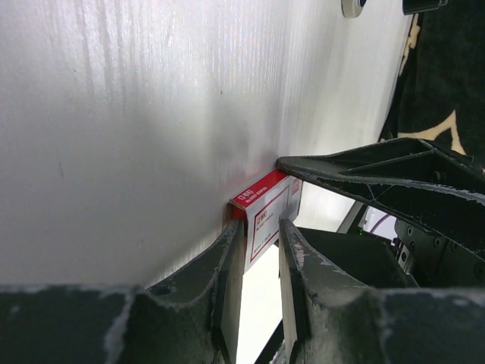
What's the horizontal offset of the box located at (272,205) from the tool tip in this view? Give it in cm.
Right: 0.6 centimeters
Estimate depth: the box located at (272,205).
a: 8.2 centimeters b: 35.3 centimeters c: 17.0 centimeters d: 4.0 centimeters
c
